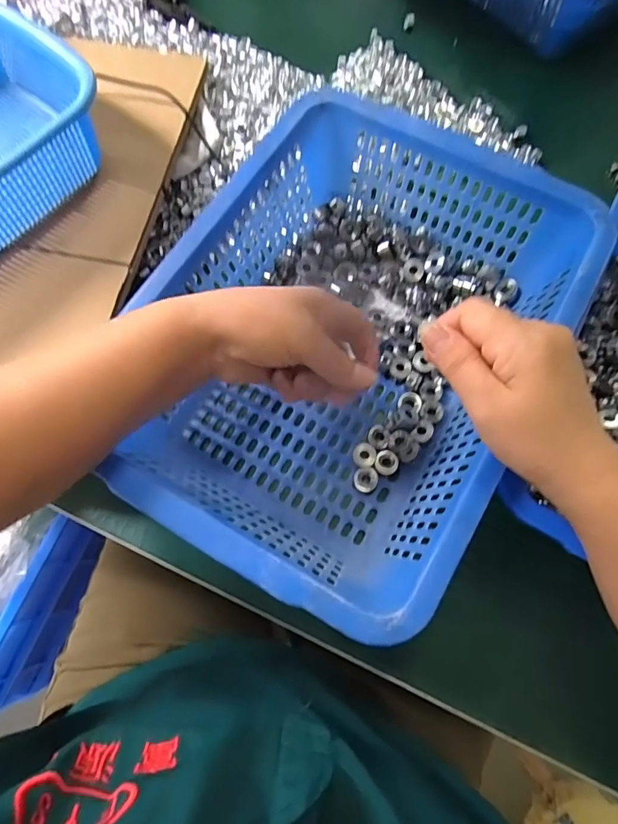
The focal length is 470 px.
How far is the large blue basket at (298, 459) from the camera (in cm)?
36.4
